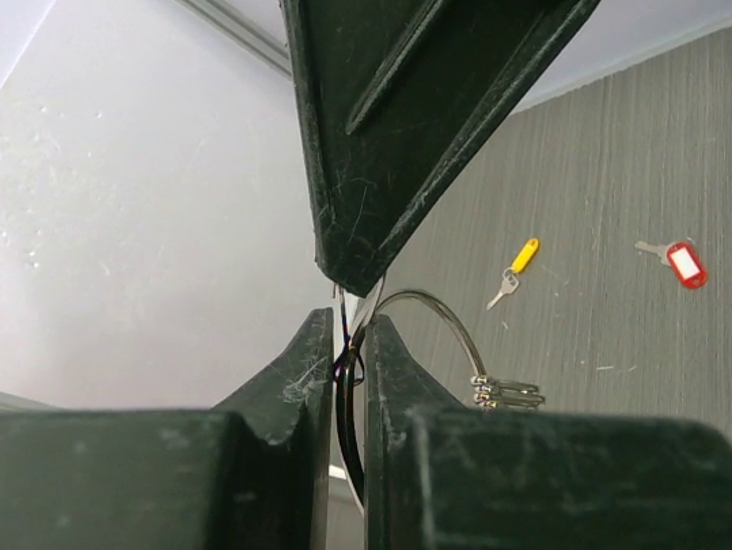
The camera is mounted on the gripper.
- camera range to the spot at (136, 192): 0.706 m
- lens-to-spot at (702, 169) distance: 0.523 m
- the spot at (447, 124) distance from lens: 0.110 m
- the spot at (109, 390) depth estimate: 0.663 m
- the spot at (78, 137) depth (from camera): 0.665 m
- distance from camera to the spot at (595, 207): 0.601 m
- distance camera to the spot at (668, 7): 0.603 m
